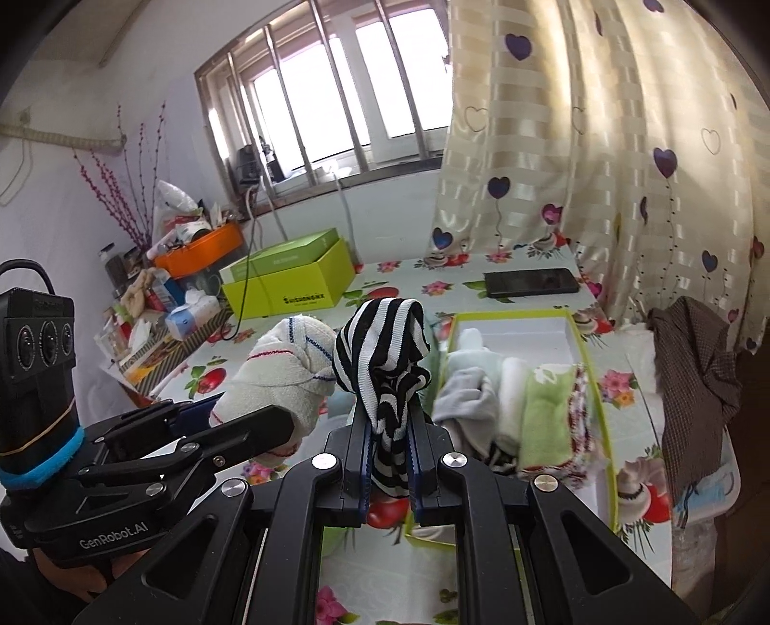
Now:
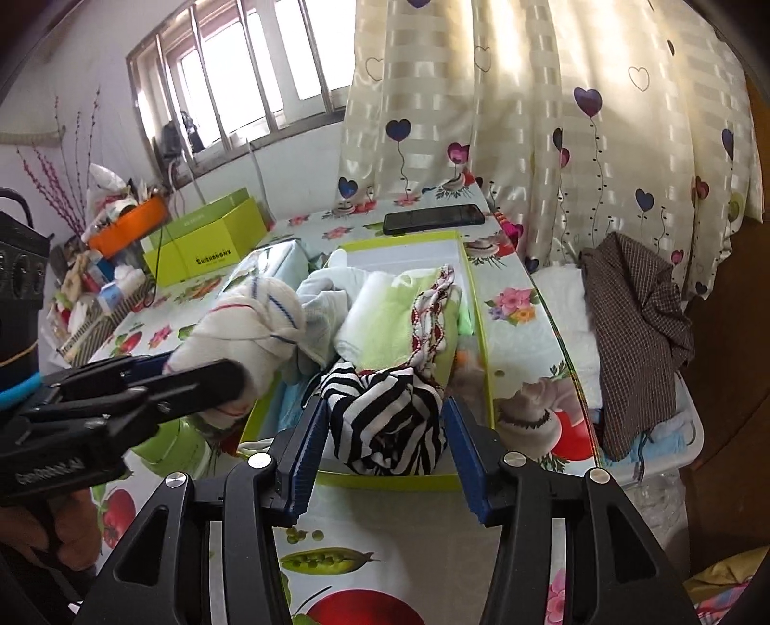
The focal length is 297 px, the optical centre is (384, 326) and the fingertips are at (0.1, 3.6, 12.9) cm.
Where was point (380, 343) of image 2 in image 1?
[543, 441]
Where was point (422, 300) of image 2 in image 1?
[574, 404]
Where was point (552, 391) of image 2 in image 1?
[645, 468]
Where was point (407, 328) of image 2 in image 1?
[563, 428]
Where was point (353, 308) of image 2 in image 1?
[503, 399]
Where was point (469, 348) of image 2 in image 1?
[597, 439]
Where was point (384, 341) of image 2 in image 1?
[546, 440]
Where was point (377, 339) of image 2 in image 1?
[540, 437]
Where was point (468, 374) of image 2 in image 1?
[598, 463]
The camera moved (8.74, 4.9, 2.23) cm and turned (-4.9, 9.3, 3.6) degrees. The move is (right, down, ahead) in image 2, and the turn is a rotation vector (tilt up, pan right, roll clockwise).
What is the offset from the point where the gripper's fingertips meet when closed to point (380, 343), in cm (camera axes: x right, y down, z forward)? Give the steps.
Match in image 1: (543, 441)
Lens distortion: too large to triangulate
Depth ≈ 17.2 cm
Right of the camera = (x - centre x) * depth / focal length = (380 - 384) * 17.2 / 297 = -0.2 cm
Down from the camera = (y - centre y) * depth / focal length = (343 - 326) * 17.2 / 297 = 1.0 cm
Offset = (right, down, depth) - fingertips = (-0.2, 1.0, 17.2) - (0.1, 3.6, 12.9) = (-0.3, -2.6, 4.3) cm
Is that point where the fingertips would close? no
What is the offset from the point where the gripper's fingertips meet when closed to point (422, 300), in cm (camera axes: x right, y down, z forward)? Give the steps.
Match in image 1: (574, 404)
Lens distortion: too large to triangulate
Depth ≈ 18.1 cm
Right of the camera = (x - centre x) * depth / focal length = (422 - 384) * 18.1 / 297 = 2.3 cm
Down from the camera = (y - centre y) * depth / focal length = (300 - 326) * 18.1 / 297 = -1.6 cm
Offset = (right, down, depth) - fingertips = (2.3, -1.6, 18.1) - (0.1, 3.6, 12.9) = (2.2, -5.2, 5.2) cm
Is that point where the fingertips would close? no
